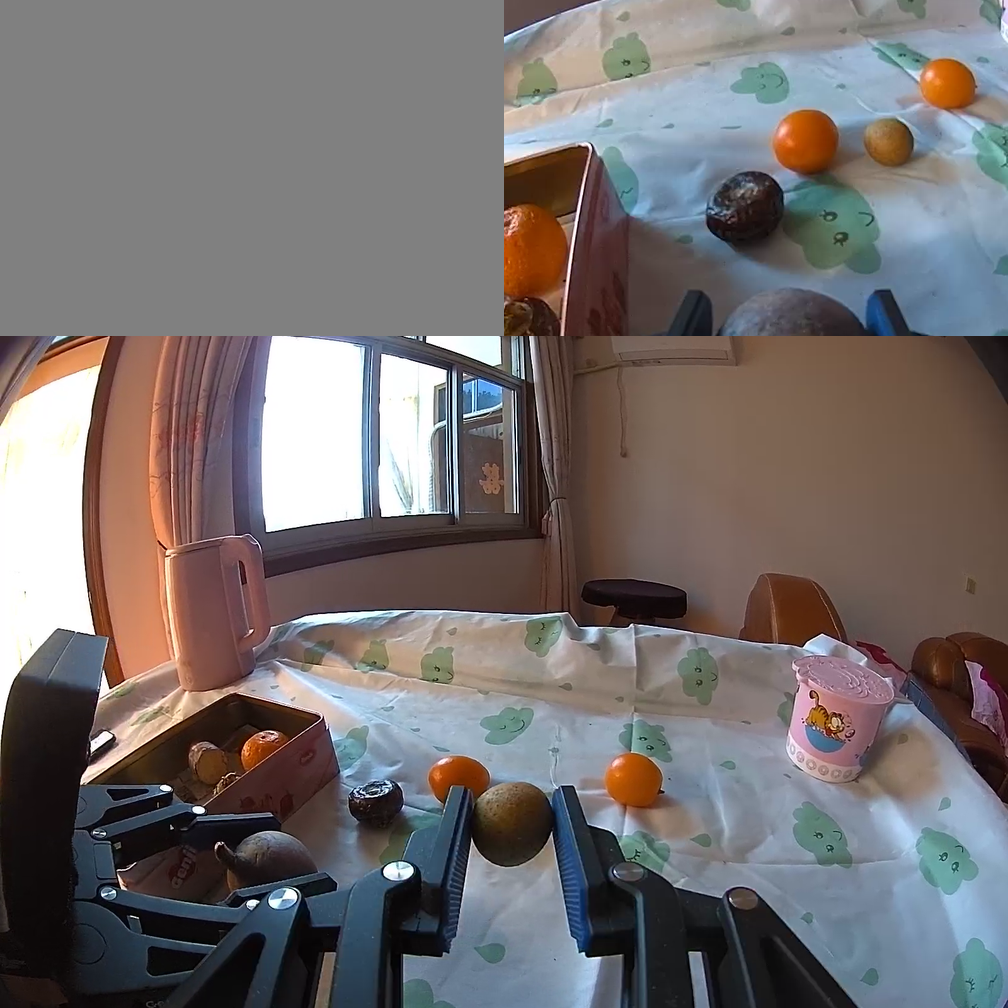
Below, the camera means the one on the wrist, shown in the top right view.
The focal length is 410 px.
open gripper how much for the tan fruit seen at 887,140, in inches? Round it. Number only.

1

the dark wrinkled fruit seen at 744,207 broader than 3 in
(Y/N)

N

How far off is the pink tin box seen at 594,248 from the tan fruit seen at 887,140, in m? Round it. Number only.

0.15

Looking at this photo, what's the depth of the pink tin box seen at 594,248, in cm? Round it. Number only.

14

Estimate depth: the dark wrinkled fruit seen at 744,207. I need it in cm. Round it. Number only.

17

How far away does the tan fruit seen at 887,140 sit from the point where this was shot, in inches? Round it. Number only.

8

